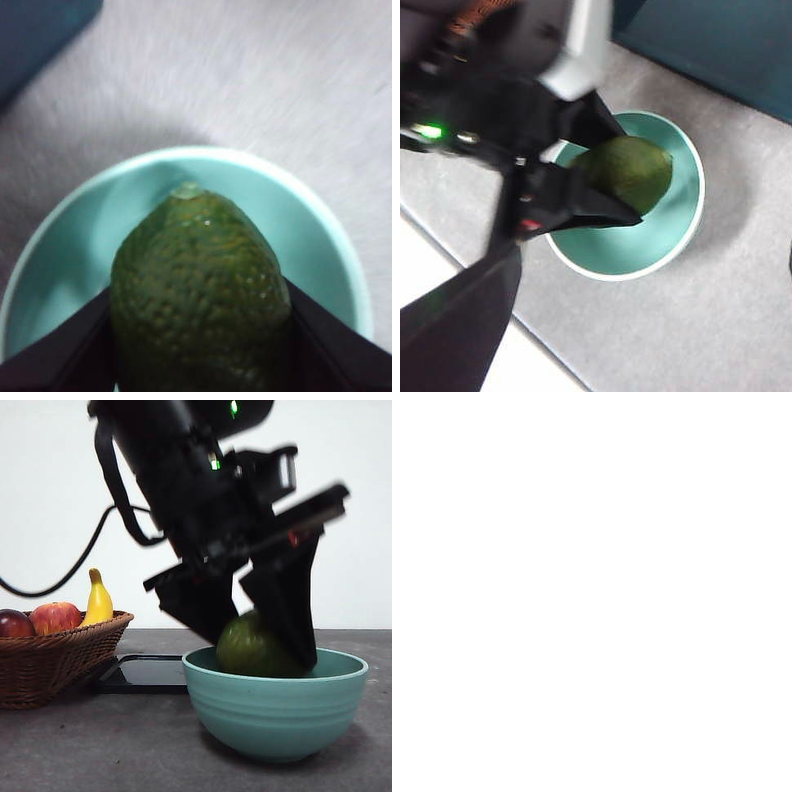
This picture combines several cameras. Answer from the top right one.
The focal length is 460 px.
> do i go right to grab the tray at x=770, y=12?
Yes.
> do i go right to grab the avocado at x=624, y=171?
No.
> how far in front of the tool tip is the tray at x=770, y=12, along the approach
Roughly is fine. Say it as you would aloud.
Three hundred three millimetres.
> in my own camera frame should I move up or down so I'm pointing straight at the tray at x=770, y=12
Up.
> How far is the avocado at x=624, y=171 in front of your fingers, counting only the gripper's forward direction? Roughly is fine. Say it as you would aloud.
One hundred thirty-four millimetres.
